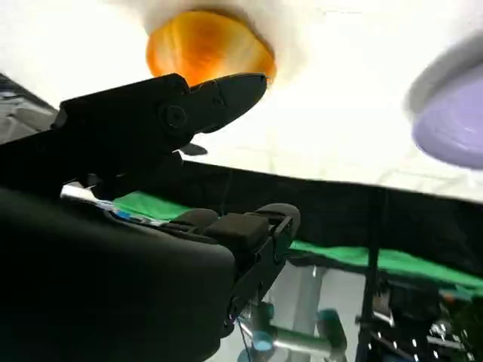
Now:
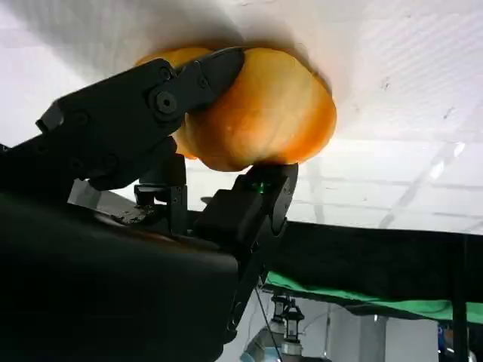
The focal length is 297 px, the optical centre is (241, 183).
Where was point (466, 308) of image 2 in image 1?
[378, 253]
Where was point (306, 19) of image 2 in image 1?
[266, 16]
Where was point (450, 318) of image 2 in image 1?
[366, 264]
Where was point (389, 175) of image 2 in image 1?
[319, 128]
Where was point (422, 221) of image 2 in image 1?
[345, 172]
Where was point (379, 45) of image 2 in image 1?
[307, 37]
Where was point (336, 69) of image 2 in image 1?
[283, 48]
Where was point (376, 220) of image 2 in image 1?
[313, 171]
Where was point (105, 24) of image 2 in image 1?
out of view
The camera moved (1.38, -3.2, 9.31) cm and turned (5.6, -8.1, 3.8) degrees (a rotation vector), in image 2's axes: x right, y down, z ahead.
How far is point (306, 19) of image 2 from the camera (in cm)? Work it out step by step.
In image 1: (266, 16)
Lens distortion: small
With the camera's turn undone = (266, 16) rotated by (-5.6, 8.1, -3.8) degrees = (297, 47)
Shift in y = 47 - 19 = 28 px
Pixels from centre = 47 - 183 = -136 px
Depth = (focal length * move down - pixels from centre * move ahead) / shift = (297 * (-3.2) - (-136) * 9.31) / 28 = (-950.4 - (-1266.16)) / 28 = 315.76 / 28 = 11.3 cm
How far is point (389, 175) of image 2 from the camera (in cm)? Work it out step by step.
In image 1: (319, 128)
Lens distortion: small
With the camera's turn undone = (319, 128) rotated by (-5.6, 8.1, -3.8) degrees = (361, 149)
Shift in x = 361 - 389 = -28 px
Pixels from centre = 361 - 241 = 120 px
Depth = (focal length * move right - pixels from centre * move ahead) / shift = (297 * 1.38 - 120 * 9.31) / (-28) = (409.86 - 1117.2) / (-28) = -707.34 / (-28) = 25.3 cm
